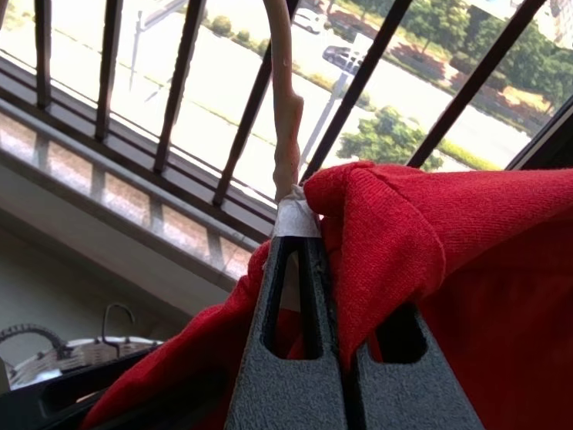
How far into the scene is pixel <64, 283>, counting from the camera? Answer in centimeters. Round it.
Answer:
110 centimeters
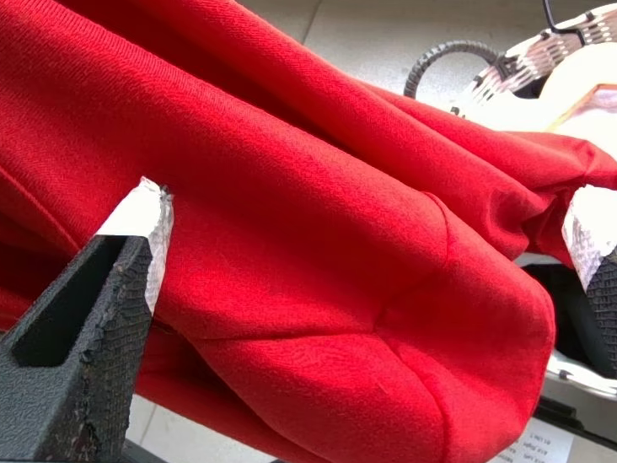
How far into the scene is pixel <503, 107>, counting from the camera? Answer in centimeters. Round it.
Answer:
56 centimeters
